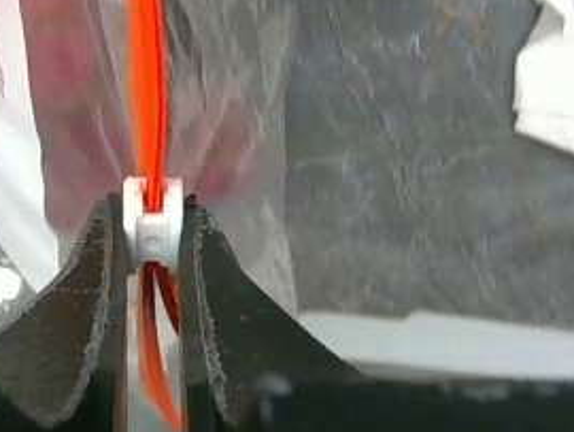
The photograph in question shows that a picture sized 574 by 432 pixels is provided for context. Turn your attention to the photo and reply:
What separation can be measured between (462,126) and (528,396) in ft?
1.171

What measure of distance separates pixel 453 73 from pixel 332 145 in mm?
64

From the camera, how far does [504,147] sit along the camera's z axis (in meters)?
0.389

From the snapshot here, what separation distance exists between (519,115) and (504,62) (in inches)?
0.99

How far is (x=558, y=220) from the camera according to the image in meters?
0.399

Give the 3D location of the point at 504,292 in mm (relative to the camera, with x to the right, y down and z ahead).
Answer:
(97, 33, 398)

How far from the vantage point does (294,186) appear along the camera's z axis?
14.56 inches

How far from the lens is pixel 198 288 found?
0.344 ft

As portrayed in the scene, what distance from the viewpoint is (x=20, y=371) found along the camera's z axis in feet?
0.257

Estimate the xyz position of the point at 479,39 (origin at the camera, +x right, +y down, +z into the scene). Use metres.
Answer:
(0.085, -0.080, 0.381)

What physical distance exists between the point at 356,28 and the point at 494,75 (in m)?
0.067

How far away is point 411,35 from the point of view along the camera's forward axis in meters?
0.373

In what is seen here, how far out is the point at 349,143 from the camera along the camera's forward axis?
373 millimetres

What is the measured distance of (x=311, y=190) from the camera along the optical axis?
37.2 centimetres

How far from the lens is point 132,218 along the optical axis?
130 mm

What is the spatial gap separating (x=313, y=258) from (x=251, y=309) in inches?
10.92

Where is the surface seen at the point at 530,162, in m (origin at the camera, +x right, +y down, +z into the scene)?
(0.109, -0.025, 0.393)

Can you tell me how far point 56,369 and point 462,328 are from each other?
21.8 cm
